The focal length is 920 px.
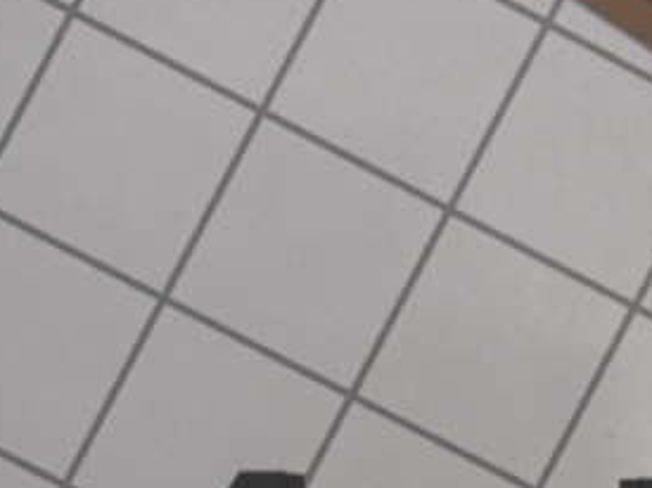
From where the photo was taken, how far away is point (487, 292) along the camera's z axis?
4.48 inches

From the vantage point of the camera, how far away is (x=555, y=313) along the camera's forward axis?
4.44 inches

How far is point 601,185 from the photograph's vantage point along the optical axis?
11.1 centimetres

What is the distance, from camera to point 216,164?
117 millimetres

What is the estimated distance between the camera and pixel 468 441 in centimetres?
11.5

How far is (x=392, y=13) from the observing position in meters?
0.113

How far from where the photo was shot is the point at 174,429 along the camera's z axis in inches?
4.74
